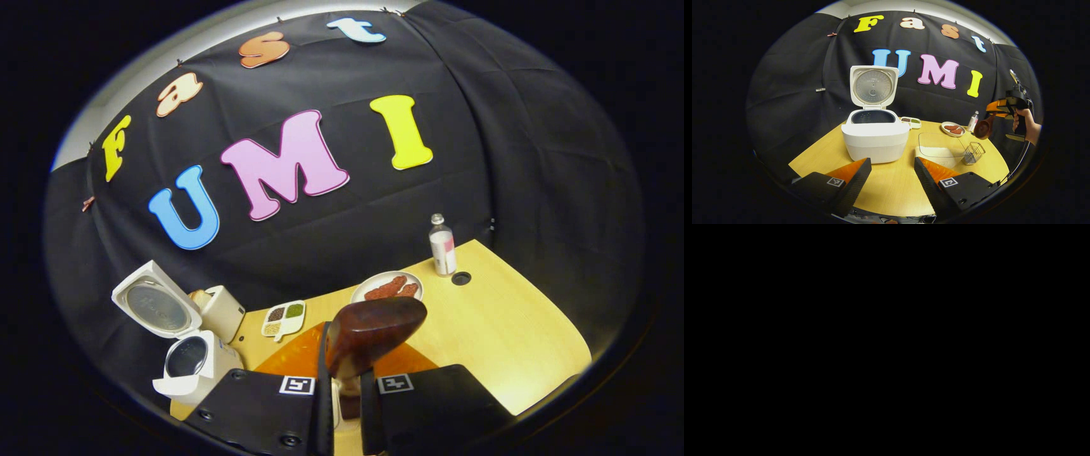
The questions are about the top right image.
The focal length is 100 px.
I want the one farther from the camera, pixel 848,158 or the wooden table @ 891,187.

pixel 848,158

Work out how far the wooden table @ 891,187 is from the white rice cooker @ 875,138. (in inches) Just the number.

8.2

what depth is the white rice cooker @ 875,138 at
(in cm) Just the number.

27.4

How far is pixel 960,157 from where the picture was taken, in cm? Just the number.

26.3

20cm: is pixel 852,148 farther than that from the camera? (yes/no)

Yes

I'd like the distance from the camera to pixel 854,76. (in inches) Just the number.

16.6

